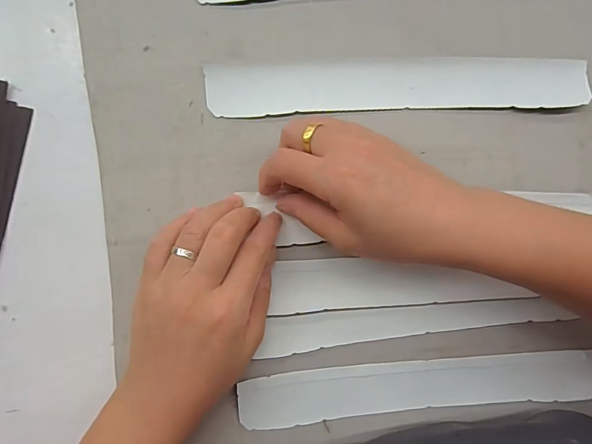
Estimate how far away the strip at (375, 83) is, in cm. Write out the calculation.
Edges: (204, 90), (588, 80)
Physical span ≈ 26.1 cm
Apparent span = sqrt((588 - 204)^2 + (90 - 80)^2) = 384 px
Focal length ≈ 400 px
Distance = focal length * physical span / apparent span = 400 * 26.1 / 384 = 27.2 cm
